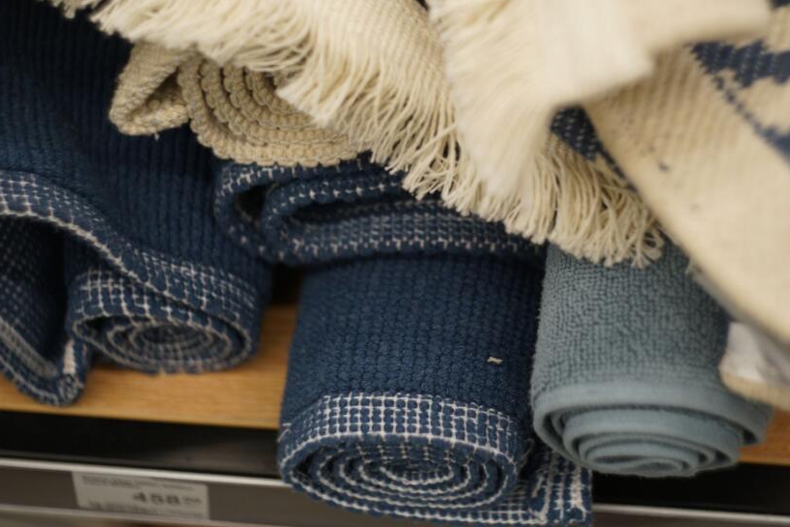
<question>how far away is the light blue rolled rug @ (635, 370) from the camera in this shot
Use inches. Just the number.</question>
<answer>22.1</answer>
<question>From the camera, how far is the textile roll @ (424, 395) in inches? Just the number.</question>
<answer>24.4</answer>
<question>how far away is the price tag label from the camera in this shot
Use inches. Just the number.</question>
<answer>27.6</answer>
